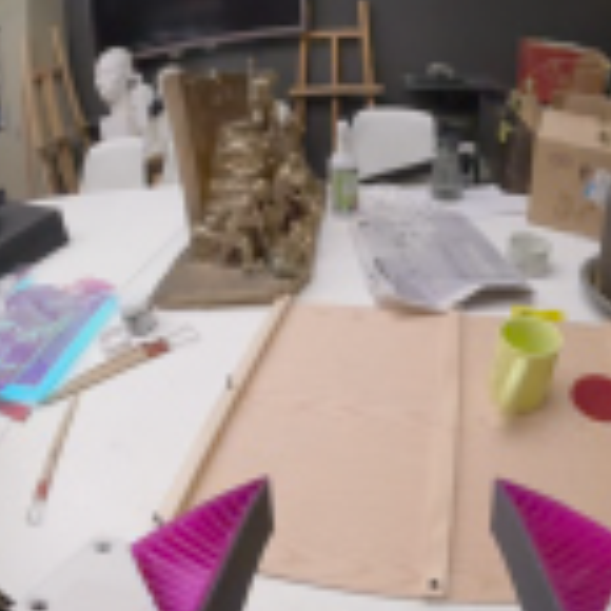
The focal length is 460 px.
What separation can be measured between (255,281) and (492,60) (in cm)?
218.0

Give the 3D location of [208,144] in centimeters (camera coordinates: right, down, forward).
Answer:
(-21.2, -33.0, 90.5)

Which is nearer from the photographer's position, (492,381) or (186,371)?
(492,381)

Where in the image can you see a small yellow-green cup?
[534,355]

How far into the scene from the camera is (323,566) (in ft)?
1.269

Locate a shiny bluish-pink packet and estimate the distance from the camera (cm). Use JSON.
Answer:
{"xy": [28, 339], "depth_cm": 69.4}

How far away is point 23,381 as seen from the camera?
62.8cm

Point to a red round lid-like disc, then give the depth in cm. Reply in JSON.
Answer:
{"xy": [603, 397], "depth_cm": 50.7}

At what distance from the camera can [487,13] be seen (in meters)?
2.001

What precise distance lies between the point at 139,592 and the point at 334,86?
266.6cm

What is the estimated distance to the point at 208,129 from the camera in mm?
901

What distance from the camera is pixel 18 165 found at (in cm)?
232.3

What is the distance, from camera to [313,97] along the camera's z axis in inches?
99.16

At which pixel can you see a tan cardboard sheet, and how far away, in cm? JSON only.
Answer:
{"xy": [329, 434], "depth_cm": 53.0}

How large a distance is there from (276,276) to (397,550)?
20.27 inches

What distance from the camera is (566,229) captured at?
3.063ft

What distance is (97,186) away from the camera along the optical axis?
2.121 m

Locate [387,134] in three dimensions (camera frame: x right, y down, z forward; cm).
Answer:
(33.4, -74.9, 188.9)

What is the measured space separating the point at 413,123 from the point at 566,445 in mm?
1671

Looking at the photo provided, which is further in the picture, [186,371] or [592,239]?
[592,239]

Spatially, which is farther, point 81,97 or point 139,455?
point 81,97
